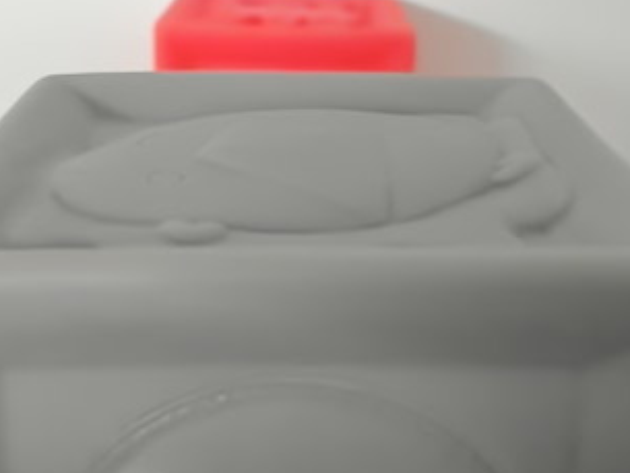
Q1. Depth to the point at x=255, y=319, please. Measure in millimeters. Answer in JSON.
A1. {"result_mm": 68}

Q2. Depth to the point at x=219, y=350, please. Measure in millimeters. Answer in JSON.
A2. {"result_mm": 68}

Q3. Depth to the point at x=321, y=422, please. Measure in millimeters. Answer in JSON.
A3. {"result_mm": 71}

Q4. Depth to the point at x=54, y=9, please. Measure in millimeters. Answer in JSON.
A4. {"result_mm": 256}

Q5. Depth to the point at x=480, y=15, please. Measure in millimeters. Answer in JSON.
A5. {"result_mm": 258}

